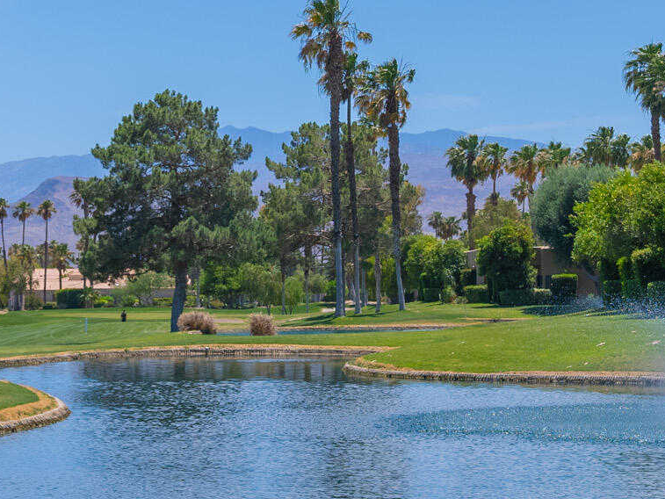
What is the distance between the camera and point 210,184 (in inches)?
2776

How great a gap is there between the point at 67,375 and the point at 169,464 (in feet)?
72.8

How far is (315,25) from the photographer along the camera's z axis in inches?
2896

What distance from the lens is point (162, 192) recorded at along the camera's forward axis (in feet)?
229

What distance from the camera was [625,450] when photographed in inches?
958

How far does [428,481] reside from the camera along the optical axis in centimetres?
2179

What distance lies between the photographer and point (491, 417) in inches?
1167

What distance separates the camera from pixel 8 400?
33.3 metres

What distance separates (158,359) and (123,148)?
65.8 feet

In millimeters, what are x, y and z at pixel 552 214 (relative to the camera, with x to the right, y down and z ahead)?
(13451, -2152, 79650)

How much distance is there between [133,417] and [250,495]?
11956 millimetres

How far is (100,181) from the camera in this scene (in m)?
70.2

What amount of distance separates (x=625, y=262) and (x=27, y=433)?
37.7 metres

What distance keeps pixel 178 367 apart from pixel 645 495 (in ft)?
101

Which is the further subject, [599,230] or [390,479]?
[599,230]

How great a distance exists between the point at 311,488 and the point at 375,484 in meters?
1.06

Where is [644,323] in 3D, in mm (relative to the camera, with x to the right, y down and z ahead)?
(10867, 2555, 45736)

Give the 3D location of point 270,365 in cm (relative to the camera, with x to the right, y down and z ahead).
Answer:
(-228, 423, 4841)

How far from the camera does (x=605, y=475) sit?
853 inches
